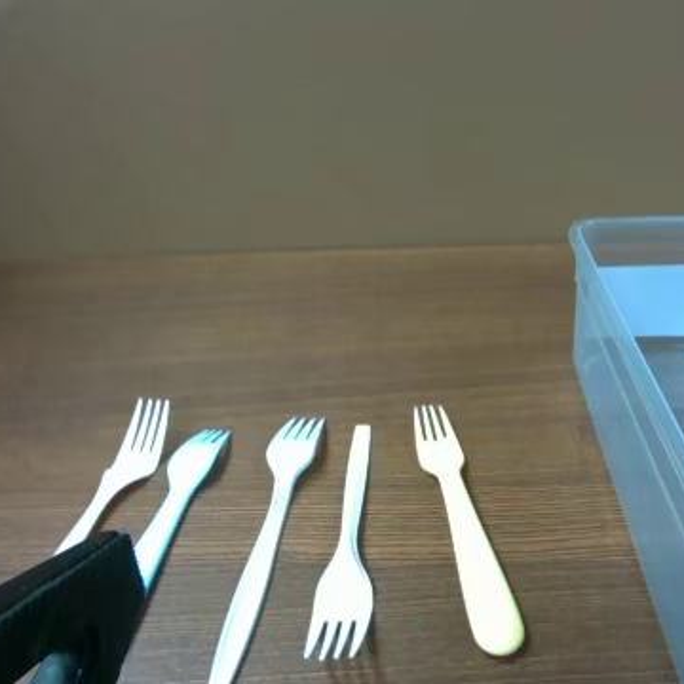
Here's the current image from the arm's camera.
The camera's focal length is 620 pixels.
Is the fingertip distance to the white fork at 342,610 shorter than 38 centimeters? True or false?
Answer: true
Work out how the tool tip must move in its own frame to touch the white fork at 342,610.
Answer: 4.1 centimeters to the left, 15.6 centimeters down and 12.4 centimeters forward
